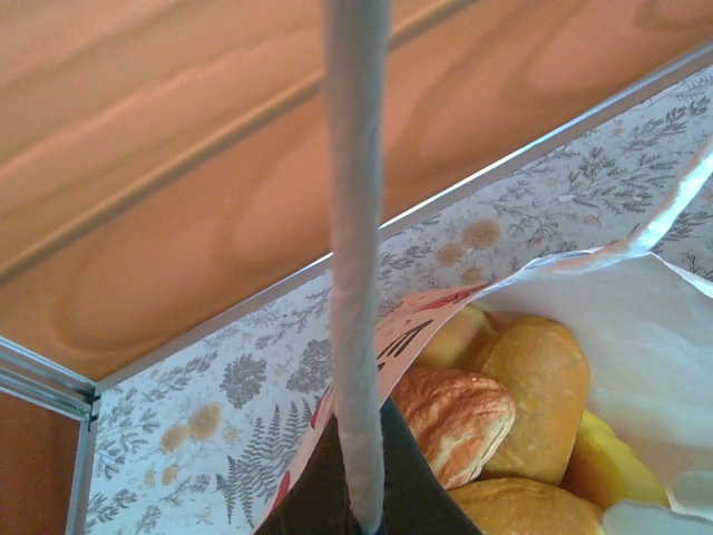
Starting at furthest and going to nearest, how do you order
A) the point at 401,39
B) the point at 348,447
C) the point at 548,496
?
the point at 401,39
the point at 548,496
the point at 348,447

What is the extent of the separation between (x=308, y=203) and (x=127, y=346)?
0.312m

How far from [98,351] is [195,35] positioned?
0.418 m

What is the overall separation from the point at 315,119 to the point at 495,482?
1.218 feet

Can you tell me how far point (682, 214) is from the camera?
0.391m

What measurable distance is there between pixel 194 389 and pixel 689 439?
1.487ft

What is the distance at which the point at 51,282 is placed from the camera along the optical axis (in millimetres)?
477

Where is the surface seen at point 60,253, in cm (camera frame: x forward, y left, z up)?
(45.7, 31.5, 1.4)

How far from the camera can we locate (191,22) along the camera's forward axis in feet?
1.177

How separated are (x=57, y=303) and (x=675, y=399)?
1.896 feet

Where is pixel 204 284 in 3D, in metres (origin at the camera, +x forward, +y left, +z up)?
(0.545, 0.192, -0.023)

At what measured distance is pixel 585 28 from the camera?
18.38 inches

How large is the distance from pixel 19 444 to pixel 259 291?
0.324m

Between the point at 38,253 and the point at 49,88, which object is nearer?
the point at 49,88

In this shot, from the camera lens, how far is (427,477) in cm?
6.1

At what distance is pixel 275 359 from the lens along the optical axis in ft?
1.557

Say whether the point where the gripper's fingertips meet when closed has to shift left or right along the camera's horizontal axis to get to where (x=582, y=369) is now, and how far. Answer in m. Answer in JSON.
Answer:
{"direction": "right", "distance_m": 0.108}

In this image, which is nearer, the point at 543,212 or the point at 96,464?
the point at 543,212

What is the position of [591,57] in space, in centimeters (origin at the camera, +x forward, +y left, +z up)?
(49.2, -26.7, 23.9)

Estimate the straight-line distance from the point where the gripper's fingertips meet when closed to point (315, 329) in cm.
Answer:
38.7

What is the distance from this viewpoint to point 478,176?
525 millimetres

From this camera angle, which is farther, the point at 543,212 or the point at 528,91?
the point at 528,91

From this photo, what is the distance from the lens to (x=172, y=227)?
48.0cm

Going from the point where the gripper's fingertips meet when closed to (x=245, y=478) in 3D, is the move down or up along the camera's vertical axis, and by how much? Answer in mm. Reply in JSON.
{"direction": "down", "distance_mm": 166}

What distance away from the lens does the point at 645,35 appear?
0.493m

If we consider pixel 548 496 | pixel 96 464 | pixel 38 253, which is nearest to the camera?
pixel 548 496

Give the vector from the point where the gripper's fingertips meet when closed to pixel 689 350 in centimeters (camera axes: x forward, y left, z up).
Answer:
(9.6, -14.6, -0.4)
